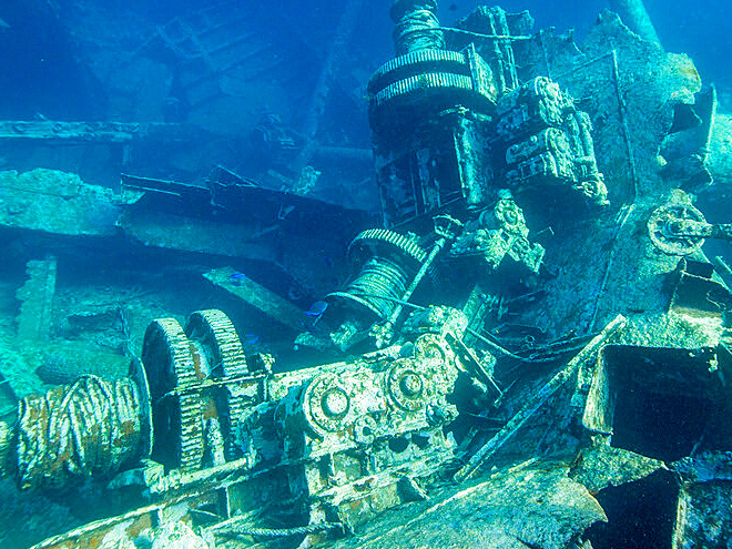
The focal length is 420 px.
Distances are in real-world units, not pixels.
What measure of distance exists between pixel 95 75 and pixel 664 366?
2480 cm

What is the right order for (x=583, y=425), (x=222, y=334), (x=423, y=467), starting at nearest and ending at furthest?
(x=583, y=425)
(x=423, y=467)
(x=222, y=334)

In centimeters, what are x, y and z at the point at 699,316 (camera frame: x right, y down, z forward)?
(270, 33, 313)

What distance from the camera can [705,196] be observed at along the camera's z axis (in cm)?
606

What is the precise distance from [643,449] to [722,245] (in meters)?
5.88

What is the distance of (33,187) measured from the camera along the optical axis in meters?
8.43

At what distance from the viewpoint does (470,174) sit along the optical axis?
16.8ft

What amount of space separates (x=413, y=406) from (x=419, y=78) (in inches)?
172

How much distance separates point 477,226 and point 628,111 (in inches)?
126

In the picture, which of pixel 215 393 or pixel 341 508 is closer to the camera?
pixel 341 508

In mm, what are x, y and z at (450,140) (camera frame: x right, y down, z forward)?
(1150, -1791, 5325)

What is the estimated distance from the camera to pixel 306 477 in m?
2.73

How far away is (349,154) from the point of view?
14.4 meters

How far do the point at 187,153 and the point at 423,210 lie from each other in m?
13.2

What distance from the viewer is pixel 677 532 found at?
170 centimetres

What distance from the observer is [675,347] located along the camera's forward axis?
2575mm

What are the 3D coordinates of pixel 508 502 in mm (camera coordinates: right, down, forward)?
(670, 1042, 1947)

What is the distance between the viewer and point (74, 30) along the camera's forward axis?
20076 mm

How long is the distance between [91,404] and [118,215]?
20.1 feet

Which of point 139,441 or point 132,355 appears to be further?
point 132,355

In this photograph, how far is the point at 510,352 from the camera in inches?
155

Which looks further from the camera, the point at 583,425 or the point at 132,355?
the point at 132,355

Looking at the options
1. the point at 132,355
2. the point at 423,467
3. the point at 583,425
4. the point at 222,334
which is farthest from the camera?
the point at 132,355
